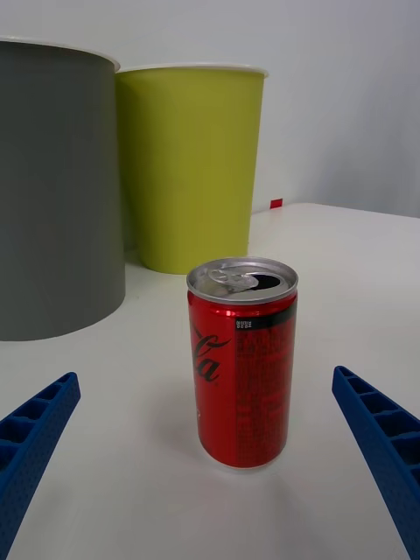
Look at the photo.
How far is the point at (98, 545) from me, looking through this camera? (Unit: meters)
0.153 meters.
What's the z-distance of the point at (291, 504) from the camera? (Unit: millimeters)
164 millimeters.
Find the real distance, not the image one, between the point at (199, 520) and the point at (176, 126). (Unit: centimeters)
33.9 centimeters.
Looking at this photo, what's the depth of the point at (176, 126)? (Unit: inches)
14.1 inches.
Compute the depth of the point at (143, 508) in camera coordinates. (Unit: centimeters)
16.7 centimeters.
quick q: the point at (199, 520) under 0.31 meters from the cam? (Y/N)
Y.
